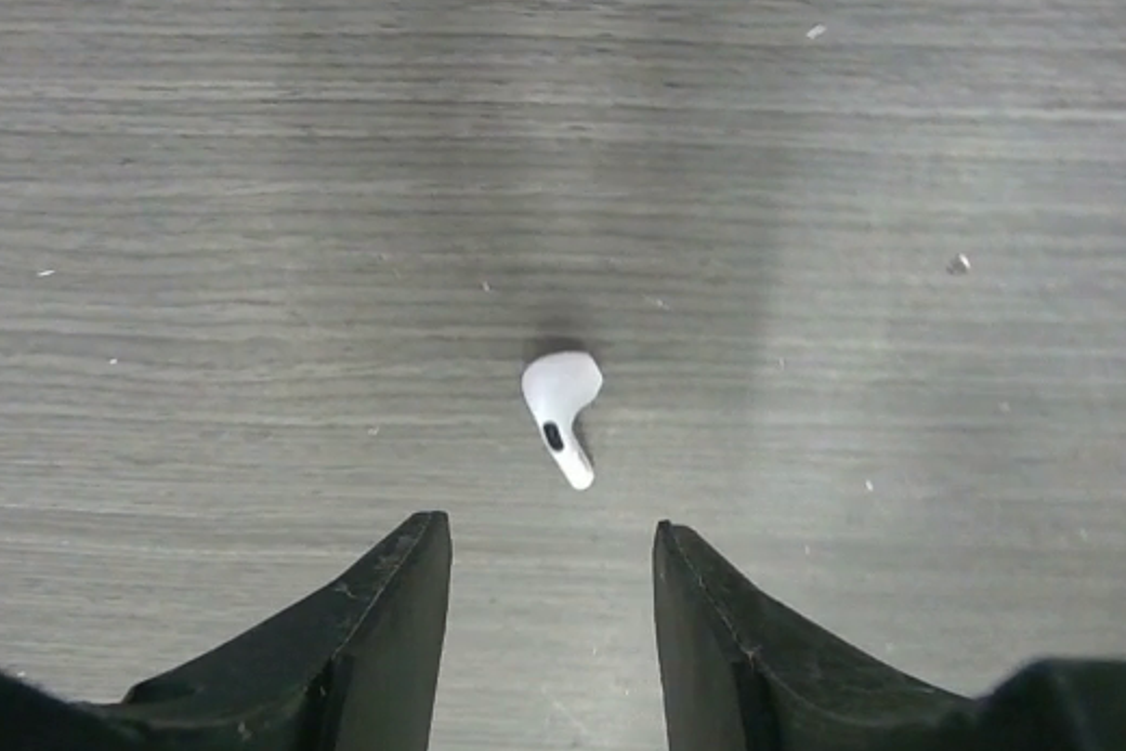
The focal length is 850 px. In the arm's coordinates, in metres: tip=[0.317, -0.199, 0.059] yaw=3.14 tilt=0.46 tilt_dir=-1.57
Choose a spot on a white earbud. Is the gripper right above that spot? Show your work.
White earbud: pixel (561, 381)
Spot straight below the gripper: (548, 459)
Gap right in the image ~ 0.002 m
Gap up in the image ~ 0.017 m
Image right, in the arm's axes = (cos(yaw), sin(yaw)) = (cos(3.14), sin(3.14)) = (-1.000, 0.002)
Image up, in the arm's axes = (-sin(yaw), cos(yaw)) = (-0.002, -1.000)
Move = gap right * image right + gap up * image up = 0.002 * (-1.000, 0.002) + 0.017 * (-0.002, -1.000) = (-0.002, -0.017) m
New position = tip + move = (0.317, -0.199) + (-0.002, -0.017) = (0.315, -0.216) m
Length of the move = sqrt((-0.002)**2 + (-0.017)**2) = 0.017 m
Lined up (within 0.02 m)? 0.017 < 0.02, so yes
